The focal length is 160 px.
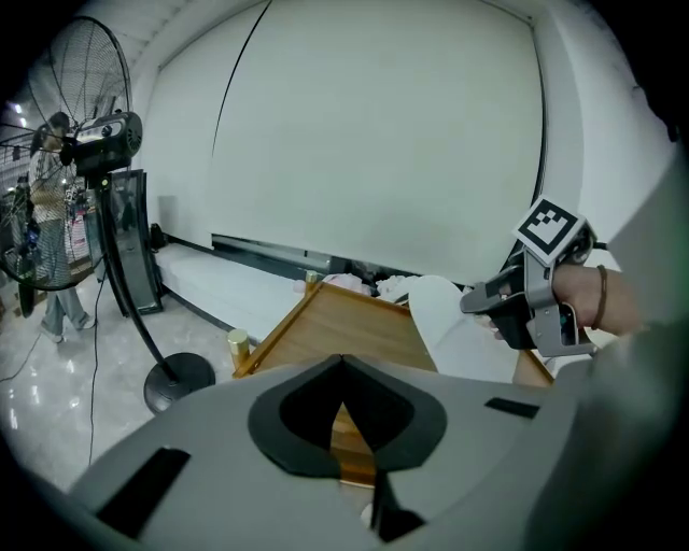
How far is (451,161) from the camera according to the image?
20.09 inches

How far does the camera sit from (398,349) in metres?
0.267

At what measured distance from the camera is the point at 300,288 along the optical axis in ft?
2.240

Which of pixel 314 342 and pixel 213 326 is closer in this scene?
pixel 314 342

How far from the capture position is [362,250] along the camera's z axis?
745 mm

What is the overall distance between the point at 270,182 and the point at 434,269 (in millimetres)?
896

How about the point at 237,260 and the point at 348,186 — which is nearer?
the point at 348,186

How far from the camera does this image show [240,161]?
0.650 metres

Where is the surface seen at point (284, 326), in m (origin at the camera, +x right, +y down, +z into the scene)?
(-0.085, 0.076, 0.237)

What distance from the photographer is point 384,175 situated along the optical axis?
1.945 ft

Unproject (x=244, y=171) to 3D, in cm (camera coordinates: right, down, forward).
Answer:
(-48.1, -53.9, 66.8)

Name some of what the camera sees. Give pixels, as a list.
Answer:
- slipper (446, 322)

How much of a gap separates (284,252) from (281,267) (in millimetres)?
169

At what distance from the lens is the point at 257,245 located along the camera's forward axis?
114.5 cm

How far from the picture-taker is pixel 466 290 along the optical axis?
723mm

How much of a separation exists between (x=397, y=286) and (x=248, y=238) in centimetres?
81.2

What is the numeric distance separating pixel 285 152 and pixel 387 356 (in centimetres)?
85.3

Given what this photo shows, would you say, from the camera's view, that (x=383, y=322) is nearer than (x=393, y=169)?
Yes
